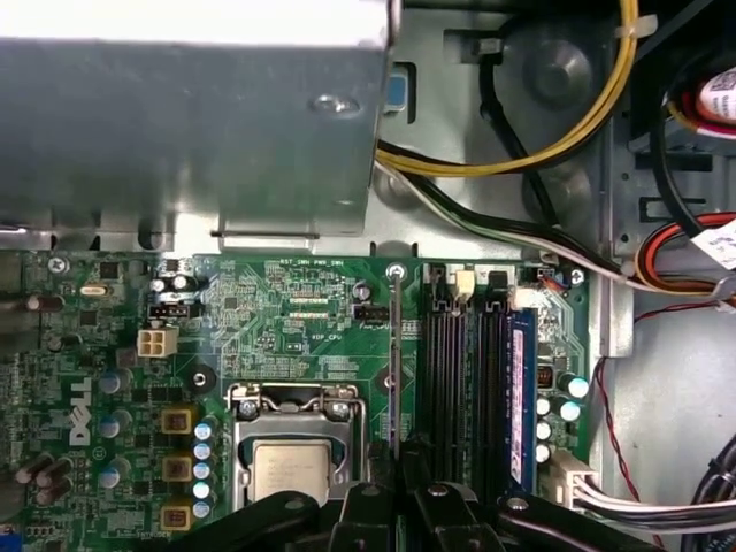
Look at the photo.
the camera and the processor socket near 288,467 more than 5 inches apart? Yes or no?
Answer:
Yes.
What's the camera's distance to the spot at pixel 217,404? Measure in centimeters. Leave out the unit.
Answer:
17.8
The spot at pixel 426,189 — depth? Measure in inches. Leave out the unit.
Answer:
6.8
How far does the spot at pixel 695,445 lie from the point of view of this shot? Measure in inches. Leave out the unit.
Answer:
8.0
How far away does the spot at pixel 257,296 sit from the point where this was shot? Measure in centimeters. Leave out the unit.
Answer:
18.1
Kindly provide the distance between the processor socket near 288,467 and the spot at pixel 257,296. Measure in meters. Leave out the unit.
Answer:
0.067
